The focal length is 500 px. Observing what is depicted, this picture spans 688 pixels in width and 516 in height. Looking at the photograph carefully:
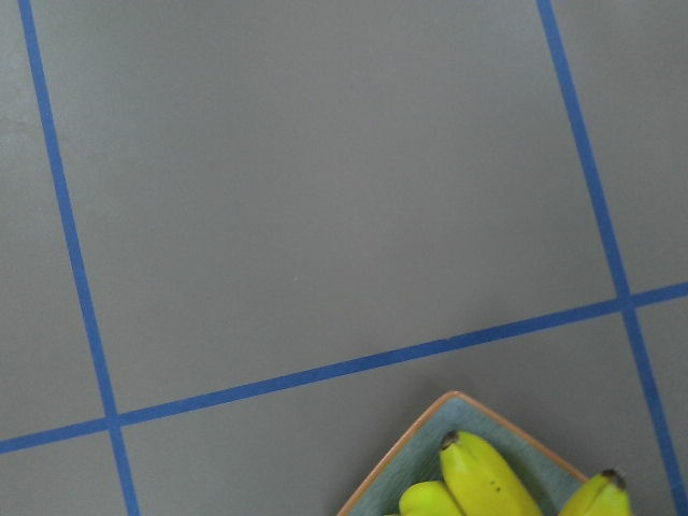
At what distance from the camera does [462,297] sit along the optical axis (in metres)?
0.377

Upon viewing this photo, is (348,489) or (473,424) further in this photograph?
(348,489)

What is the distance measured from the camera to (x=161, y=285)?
1.290 ft

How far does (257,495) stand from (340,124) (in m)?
0.293

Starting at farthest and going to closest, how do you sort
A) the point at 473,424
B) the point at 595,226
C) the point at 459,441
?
1. the point at 595,226
2. the point at 473,424
3. the point at 459,441

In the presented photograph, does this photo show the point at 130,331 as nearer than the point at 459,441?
No

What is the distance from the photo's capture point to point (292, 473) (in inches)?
15.05

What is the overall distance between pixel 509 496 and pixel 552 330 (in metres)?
0.130

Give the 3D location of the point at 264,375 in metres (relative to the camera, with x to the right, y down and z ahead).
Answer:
(-0.061, 0.089, 0.386)

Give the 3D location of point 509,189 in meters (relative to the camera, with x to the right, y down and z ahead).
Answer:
(0.124, -0.053, 0.377)

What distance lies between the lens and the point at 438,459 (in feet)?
1.071

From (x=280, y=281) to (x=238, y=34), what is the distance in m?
0.198

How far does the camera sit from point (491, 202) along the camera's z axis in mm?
378

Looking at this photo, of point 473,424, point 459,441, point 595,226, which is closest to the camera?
point 459,441

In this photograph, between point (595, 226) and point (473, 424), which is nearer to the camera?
point (473, 424)

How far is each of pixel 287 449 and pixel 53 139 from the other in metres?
0.311

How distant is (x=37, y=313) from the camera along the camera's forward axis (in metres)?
0.400

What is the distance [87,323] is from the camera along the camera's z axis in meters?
0.397

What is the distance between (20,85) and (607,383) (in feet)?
1.696

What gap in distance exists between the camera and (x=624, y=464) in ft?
1.200

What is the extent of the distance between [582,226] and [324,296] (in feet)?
0.658

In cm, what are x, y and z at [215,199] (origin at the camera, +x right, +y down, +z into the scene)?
(-10.1, -4.8, 39.2)

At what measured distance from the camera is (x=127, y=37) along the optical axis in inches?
15.79
